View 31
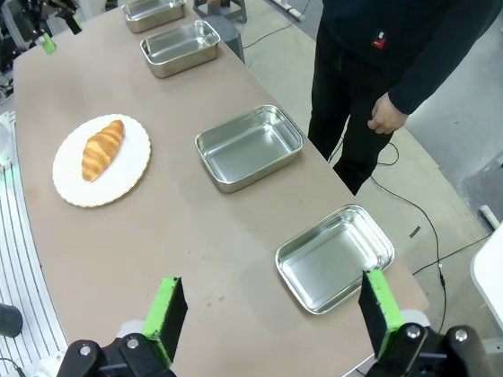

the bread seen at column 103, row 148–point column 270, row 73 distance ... 1.634 metres
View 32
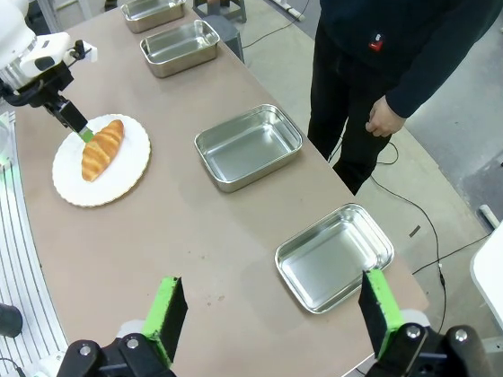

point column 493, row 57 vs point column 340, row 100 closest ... Point column 340, row 100
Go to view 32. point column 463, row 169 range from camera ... 1.720 metres
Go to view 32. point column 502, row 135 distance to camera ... 1.869 metres
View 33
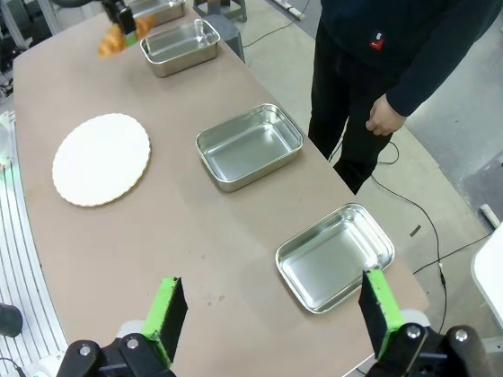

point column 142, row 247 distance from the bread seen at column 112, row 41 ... 0.407 metres
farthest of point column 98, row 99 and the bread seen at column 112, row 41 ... Point column 98, row 99
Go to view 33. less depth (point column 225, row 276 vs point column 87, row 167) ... Point column 225, row 276
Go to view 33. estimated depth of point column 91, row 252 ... 0.546 metres
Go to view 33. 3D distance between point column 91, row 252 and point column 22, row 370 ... 0.381 metres
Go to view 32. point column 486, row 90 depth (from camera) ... 2.086 metres
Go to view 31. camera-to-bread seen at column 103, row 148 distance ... 0.604 metres
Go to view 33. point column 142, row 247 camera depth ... 0.555 metres
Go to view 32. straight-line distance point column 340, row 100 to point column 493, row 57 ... 2.623 metres
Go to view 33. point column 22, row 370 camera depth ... 0.531 metres
